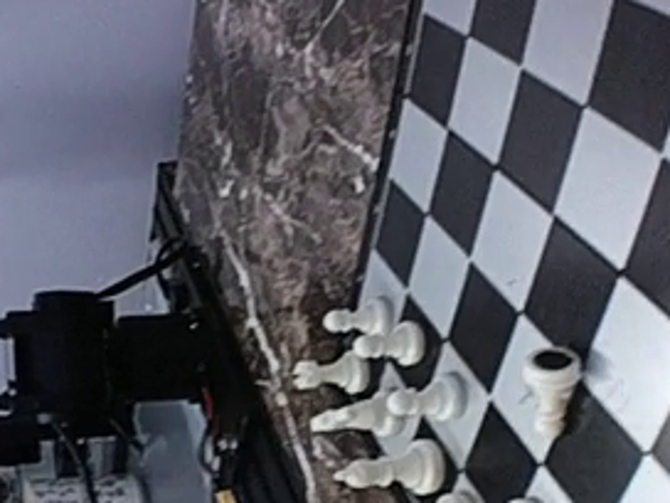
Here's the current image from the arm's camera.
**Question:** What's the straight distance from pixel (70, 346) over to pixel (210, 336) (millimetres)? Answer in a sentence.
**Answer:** Going straight from pixel (70, 346) to pixel (210, 336) covers 101 millimetres.

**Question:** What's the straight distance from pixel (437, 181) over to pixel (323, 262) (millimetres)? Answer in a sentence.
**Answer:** Going straight from pixel (437, 181) to pixel (323, 262) covers 140 millimetres.

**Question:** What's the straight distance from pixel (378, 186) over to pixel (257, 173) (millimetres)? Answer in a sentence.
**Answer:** Going straight from pixel (378, 186) to pixel (257, 173) covers 191 millimetres.

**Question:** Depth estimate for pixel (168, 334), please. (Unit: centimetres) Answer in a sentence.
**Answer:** Pixel (168, 334) has a depth from the camera of 57.4 centimetres.

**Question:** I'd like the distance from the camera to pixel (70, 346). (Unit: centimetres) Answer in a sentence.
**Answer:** From the lens, pixel (70, 346) is about 51.6 centimetres away.

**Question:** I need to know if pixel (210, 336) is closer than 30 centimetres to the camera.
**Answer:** No

